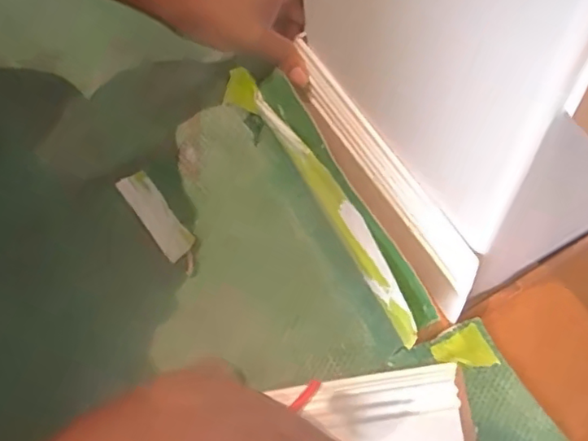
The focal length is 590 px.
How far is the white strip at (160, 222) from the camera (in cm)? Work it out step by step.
Endpoints: (126, 177), (186, 256)
Physical size ≈ 9.6 cm
Size in the image = √((186 - 126)² + (256 - 177)²) = 99 px
Depth = focal length × physical size / size in the image = 590 × 9.6 / 99 = 57.2 cm
